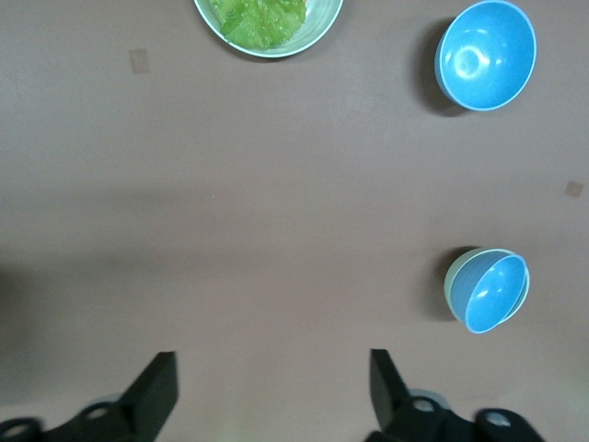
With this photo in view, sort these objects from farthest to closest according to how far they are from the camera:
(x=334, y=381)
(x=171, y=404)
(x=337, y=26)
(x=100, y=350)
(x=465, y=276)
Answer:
(x=334, y=381) > (x=100, y=350) > (x=465, y=276) > (x=337, y=26) > (x=171, y=404)

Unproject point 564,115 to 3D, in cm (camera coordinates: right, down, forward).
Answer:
(41.6, -17.0, 55.0)

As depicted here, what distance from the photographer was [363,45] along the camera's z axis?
19.47 inches

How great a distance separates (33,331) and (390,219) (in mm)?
583

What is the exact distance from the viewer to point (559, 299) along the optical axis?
63.4 cm

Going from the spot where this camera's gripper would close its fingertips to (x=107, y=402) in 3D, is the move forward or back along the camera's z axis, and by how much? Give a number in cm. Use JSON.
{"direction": "back", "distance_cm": 5.3}

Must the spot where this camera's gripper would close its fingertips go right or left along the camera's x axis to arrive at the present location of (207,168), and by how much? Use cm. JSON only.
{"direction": "left", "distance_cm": 11.9}

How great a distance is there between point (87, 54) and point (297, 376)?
578 mm

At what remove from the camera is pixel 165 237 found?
20.95 inches

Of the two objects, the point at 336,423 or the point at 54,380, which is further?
the point at 336,423

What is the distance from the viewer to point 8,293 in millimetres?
529

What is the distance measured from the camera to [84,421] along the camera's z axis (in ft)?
0.336

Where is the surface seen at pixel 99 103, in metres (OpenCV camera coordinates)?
(-0.266, -0.164, 0.477)

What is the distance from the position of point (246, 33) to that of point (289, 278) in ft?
1.154

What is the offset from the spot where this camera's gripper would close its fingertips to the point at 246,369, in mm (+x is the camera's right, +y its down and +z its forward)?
(-77, 183, 439)

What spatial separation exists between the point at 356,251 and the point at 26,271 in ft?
1.637

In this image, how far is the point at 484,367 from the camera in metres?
0.655

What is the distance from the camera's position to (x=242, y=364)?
1.968 feet

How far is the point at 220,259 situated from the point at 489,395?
56.7 centimetres

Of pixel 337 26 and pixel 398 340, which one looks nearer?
pixel 337 26

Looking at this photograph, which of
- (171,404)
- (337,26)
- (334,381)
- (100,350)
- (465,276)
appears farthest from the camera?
(334,381)

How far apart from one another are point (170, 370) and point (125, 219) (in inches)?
17.01

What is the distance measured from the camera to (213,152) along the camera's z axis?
50.9 centimetres

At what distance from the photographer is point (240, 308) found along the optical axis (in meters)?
0.574

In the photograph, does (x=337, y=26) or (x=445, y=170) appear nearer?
(x=337, y=26)

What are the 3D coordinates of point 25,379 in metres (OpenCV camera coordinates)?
(-0.435, 0.247, 0.566)

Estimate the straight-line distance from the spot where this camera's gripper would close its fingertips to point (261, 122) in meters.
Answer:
0.401
